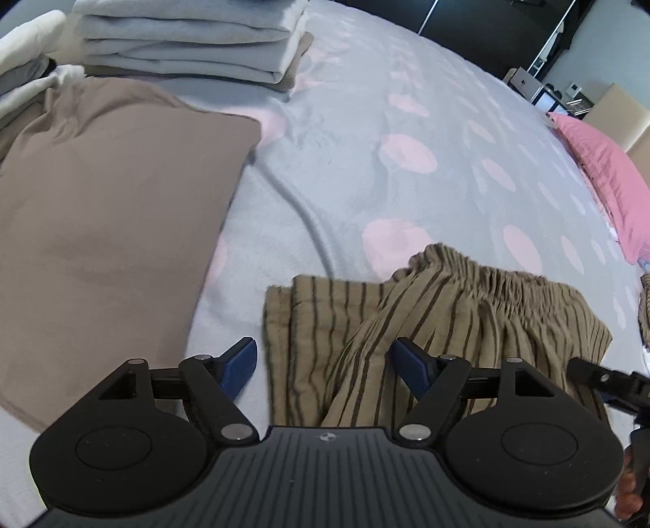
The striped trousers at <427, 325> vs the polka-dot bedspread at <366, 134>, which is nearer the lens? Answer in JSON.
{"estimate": "striped trousers"}
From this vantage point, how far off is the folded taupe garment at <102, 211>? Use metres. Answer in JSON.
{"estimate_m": 0.149}
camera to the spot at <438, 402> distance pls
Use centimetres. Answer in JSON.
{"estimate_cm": 7.1}
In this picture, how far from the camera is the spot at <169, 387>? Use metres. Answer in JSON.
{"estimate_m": 0.088}
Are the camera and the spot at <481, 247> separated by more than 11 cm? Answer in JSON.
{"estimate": true}
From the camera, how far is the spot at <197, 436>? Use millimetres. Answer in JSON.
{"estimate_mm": 55}
